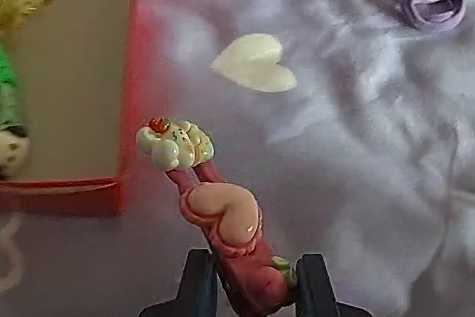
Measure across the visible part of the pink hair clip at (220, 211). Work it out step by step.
Actual size ≈ 1.6 cm
Edge pixels: (197, 225), (252, 193)
Size in the image = √((252 - 197)² + (225 - 193)²) = 64 px
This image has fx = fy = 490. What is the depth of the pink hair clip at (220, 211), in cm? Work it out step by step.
Depth = focal length · actual size / size in the image = 490 · 1.6 / 64 = 12.2 cm
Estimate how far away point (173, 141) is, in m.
0.130
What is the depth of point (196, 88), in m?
0.206
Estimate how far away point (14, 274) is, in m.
0.154
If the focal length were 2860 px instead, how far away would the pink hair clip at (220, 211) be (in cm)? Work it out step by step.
Depth = focal length · actual size / size in the image = 2860 · 1.6 / 64 = 71.5 cm
